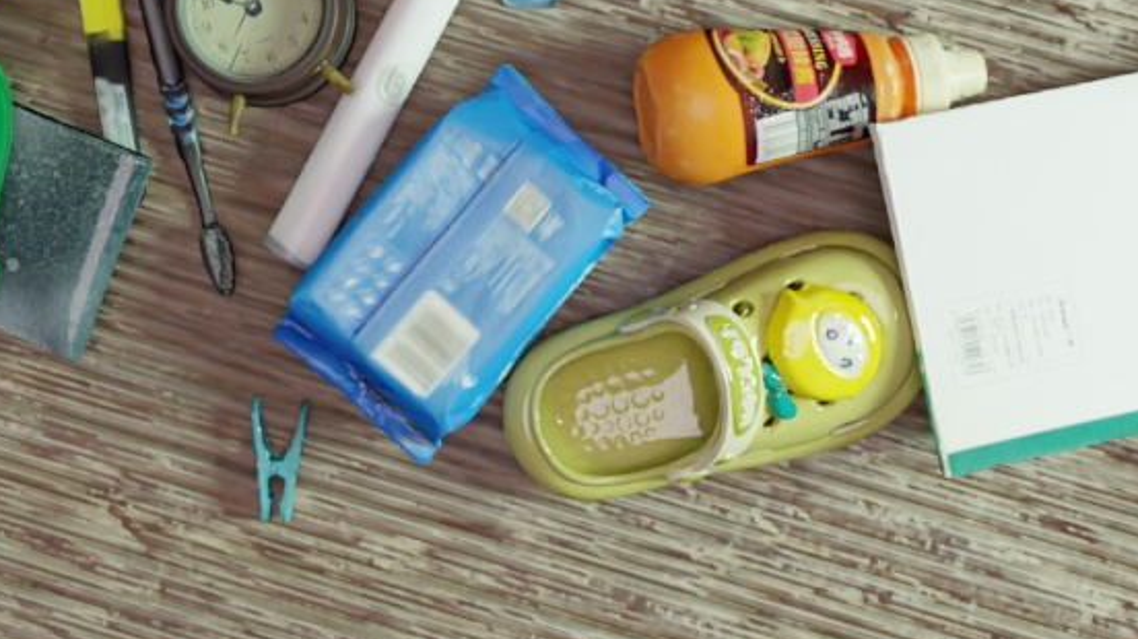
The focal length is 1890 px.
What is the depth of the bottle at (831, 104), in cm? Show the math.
Endpoints: (632, 89), (987, 89)
True span ~ 15.2 cm
Apparent span = 987 - 632 = 355 px
Depth = focal length * true span / apparent span = 1890 * 15.2 / 355 = 80.9 cm
